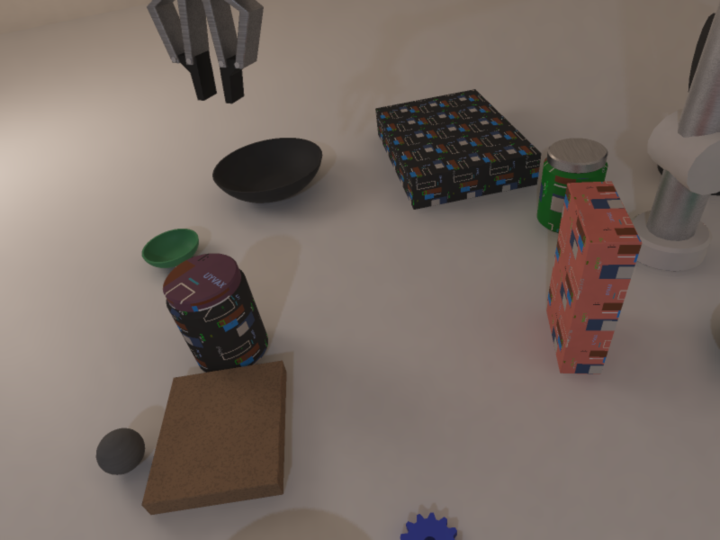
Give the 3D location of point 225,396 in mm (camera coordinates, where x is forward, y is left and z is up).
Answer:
(505, 141, -132)

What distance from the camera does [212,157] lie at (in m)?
0.999

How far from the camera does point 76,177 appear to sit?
1.011m

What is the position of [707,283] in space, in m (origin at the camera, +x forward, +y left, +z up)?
(0.566, -0.409, -0.016)

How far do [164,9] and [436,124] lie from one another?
1.778 ft

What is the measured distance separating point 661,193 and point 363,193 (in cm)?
43.4

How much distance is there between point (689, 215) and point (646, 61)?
72.7 centimetres

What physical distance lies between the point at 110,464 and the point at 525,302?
47.3 cm

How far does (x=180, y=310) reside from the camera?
1.605 feet

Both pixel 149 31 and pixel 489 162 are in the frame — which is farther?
pixel 149 31

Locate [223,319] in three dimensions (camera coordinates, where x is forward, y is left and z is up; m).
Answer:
(0.495, 0.140, -0.051)

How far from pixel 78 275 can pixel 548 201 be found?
0.700m

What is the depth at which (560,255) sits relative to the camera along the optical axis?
492mm

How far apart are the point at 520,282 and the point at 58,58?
2006mm

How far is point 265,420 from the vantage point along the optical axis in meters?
0.476

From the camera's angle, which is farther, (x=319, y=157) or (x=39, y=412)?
(x=319, y=157)

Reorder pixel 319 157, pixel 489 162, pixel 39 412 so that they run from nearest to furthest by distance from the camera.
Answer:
pixel 39 412 → pixel 489 162 → pixel 319 157

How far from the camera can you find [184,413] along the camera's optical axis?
49.5cm

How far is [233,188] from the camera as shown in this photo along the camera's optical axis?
0.853 m

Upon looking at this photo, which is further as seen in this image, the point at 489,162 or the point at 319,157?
the point at 319,157

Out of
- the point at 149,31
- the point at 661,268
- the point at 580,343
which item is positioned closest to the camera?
the point at 580,343

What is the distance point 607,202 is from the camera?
0.428m

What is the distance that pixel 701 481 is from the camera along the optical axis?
1.320 feet
